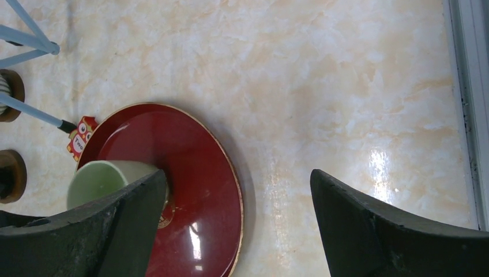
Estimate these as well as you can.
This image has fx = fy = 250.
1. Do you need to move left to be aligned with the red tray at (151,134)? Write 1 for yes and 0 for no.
1
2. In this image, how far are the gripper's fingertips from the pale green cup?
About 23.4 centimetres.
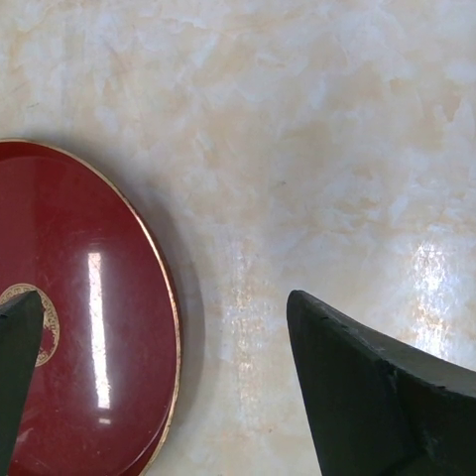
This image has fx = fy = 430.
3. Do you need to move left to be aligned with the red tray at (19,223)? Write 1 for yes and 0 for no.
1
